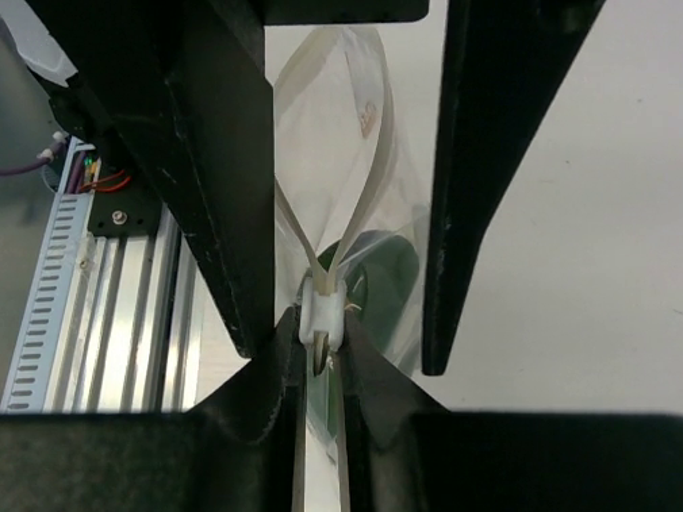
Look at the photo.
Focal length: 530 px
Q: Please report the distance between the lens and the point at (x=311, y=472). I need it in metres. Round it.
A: 0.40 metres.
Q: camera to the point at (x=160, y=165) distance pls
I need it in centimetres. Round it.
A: Roughly 9 centimetres from the viewpoint.
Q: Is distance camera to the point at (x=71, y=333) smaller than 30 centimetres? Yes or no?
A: No.
